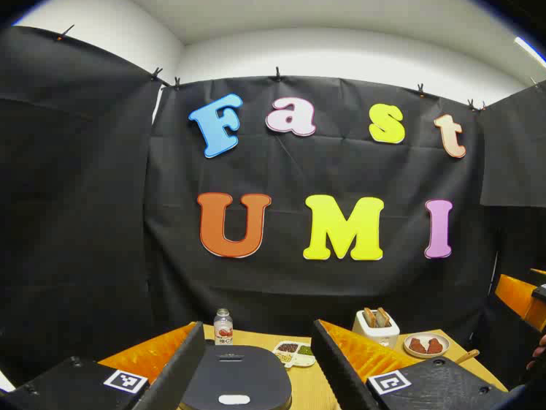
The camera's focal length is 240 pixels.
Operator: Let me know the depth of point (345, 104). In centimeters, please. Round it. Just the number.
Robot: 95
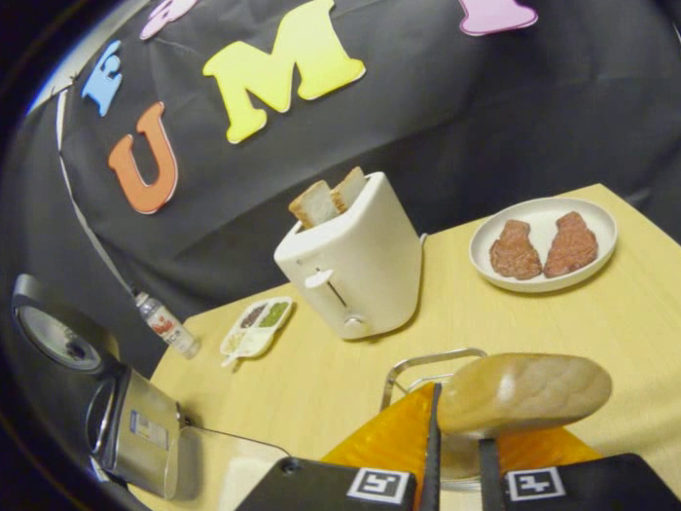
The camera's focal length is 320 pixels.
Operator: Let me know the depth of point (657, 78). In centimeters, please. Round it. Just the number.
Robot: 30
